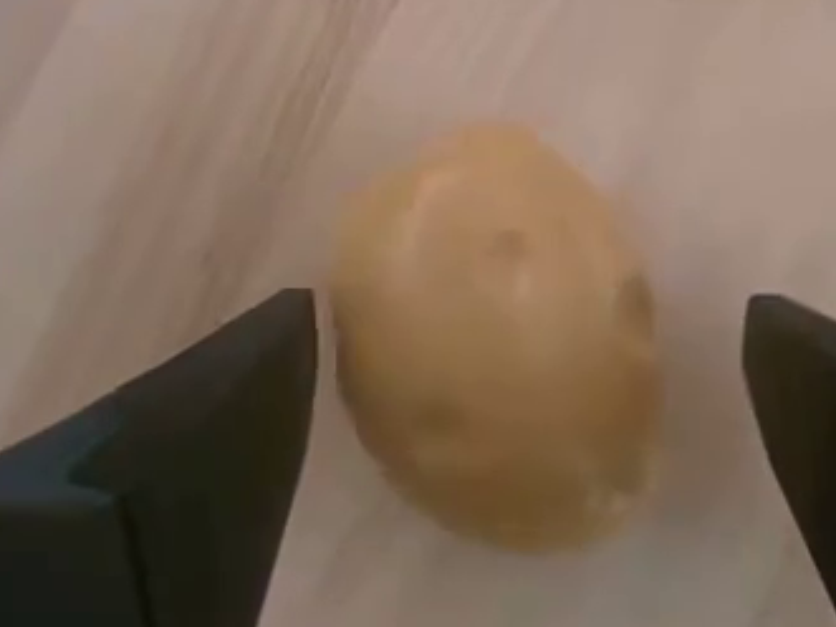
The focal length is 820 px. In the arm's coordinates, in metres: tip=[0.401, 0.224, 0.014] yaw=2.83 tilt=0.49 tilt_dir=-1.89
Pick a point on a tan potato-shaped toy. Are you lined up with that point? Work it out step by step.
Tan potato-shaped toy: pixel (493, 304)
Going straight down, the gripper lands at: (533, 350)
Gap right in the image: about -0.006 m
Gap up in the image: about 0.005 m
Image right, in the arm's axes = (cos(yaw), sin(yaw)) = (cos(2.83), sin(2.83)) = (-0.952, 0.307)
Image up, in the arm's axes = (-sin(yaw), cos(yaw)) = (-0.307, -0.952)
Move = gap right * image right + gap up * image up = -0.006 * (-0.952, 0.307) + 0.005 * (-0.307, -0.952) = (0.004, -0.007) m
Goal = tip + move = (0.401, 0.224) + (0.004, -0.007) = (0.405, 0.217) m
Distance to move = sqrt(0.004^2 + (-0.007)^2) = 0.008 m
Lined up (within 0.02 m)? 0.008 < 0.02, so yes
